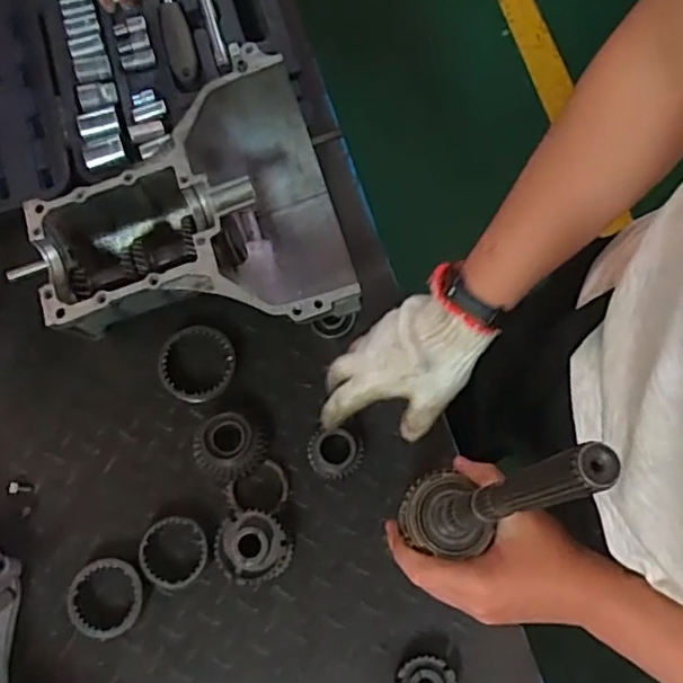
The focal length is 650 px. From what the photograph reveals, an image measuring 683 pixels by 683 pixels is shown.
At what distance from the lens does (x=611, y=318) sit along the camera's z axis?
1.273ft

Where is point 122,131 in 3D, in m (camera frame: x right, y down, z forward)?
(-0.250, -0.240, 0.747)

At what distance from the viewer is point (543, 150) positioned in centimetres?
44.3

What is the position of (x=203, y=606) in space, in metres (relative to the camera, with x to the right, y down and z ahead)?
(-0.136, 0.262, 0.645)

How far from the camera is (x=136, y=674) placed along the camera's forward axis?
626mm

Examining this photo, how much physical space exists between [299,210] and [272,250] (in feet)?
0.184

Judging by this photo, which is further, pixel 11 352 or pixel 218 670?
pixel 11 352

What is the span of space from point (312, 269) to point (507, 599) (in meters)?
0.405

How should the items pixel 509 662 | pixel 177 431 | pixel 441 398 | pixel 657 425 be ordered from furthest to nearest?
1. pixel 177 431
2. pixel 509 662
3. pixel 441 398
4. pixel 657 425

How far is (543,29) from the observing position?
1658 millimetres

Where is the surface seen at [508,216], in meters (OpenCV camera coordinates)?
(0.121, -0.090, 0.472)

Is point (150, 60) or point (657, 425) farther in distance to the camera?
point (150, 60)

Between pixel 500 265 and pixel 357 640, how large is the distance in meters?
0.386

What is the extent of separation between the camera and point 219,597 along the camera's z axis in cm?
64.7

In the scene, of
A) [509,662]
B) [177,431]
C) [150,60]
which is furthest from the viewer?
[150,60]

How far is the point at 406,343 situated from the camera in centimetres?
54.8

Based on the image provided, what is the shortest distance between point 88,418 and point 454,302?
0.420 metres

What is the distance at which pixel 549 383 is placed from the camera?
51.0 cm

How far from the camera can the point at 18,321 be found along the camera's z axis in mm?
736

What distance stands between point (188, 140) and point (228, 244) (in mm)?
125

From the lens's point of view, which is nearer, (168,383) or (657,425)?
(657,425)

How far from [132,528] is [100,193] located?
0.340 meters

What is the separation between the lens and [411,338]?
0.546 meters
